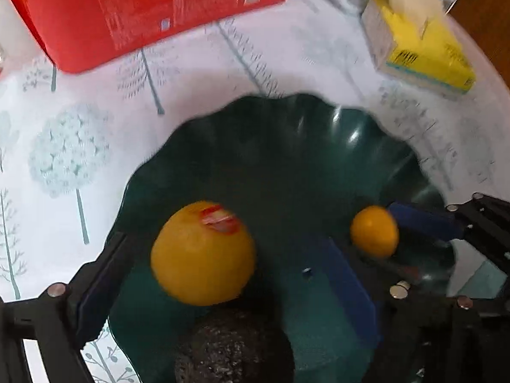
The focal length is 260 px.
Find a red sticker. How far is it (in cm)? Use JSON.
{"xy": [215, 216], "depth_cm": 13.0}
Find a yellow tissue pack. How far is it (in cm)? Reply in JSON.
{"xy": [429, 58], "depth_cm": 19.1}
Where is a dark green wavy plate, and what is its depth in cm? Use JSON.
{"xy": [296, 164], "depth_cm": 18.0}
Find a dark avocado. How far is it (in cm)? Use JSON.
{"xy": [234, 366], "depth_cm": 8.7}
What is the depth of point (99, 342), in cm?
13.5
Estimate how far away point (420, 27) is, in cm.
18.1
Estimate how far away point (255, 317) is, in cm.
11.2
